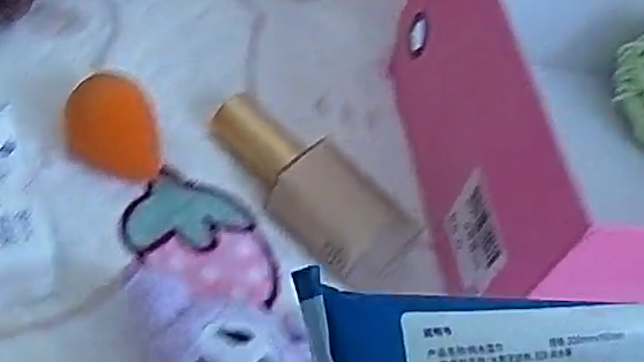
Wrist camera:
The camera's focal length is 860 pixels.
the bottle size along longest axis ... 109 mm.
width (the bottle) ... 42 mm.
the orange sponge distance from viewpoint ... 349 mm.
